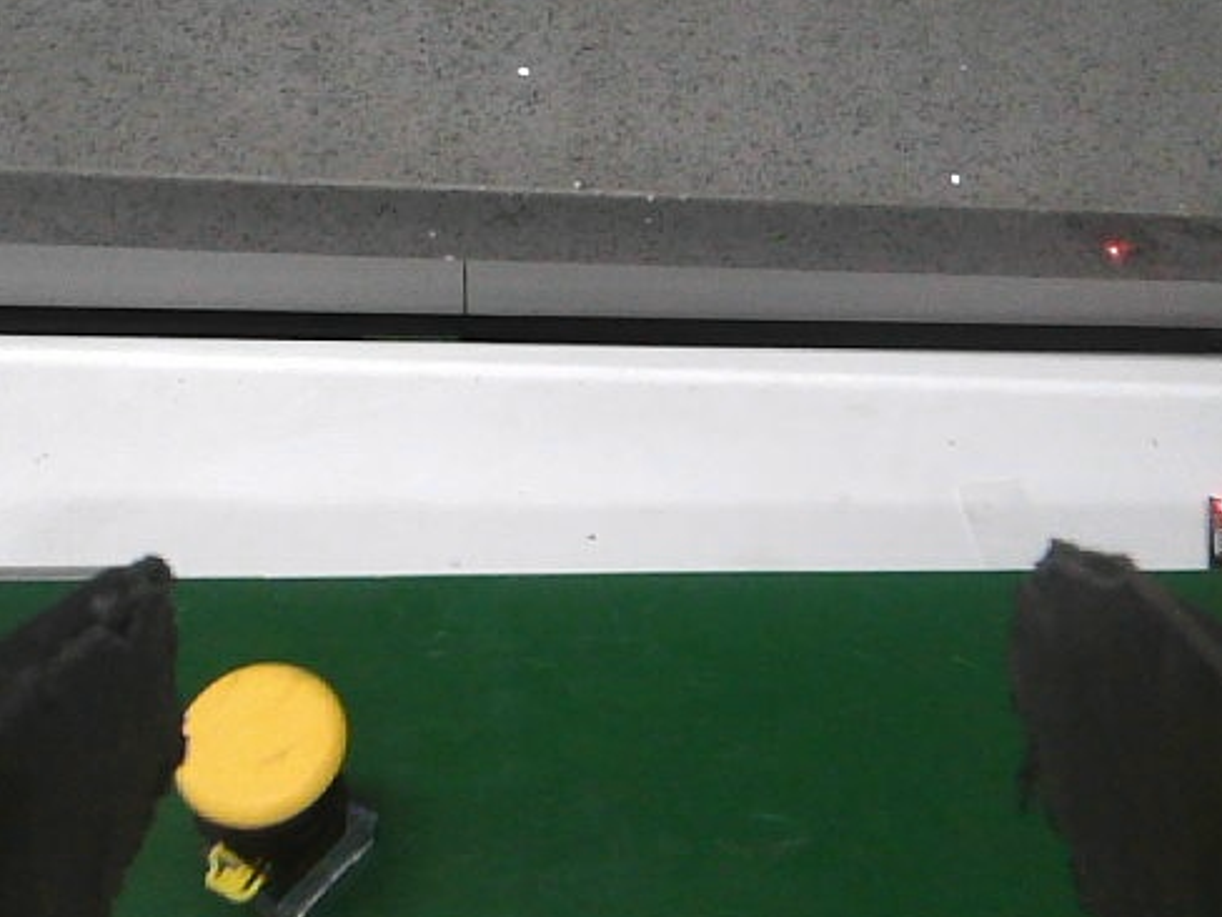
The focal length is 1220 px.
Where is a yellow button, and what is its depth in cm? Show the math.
Position in the image: (266, 727)
Edge pixels: (261, 665), (261, 825)
Size in the image = 825 - 665 = 160 px
Actual size: about 3.8 cm
Depth = focal length * actual size / size in the image = 1220 * 3.8 / 160 = 29.0 cm
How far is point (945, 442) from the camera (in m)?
0.530
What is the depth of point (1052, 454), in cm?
53.0
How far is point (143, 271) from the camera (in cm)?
51.8
